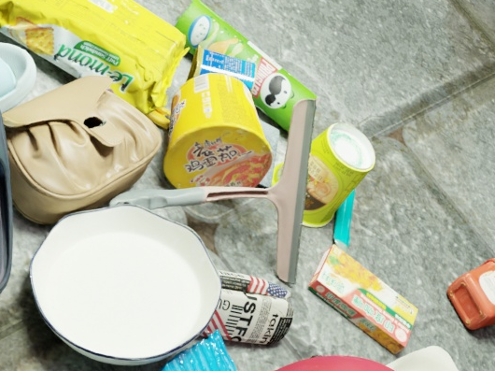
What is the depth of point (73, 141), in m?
0.95
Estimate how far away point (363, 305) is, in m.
1.16
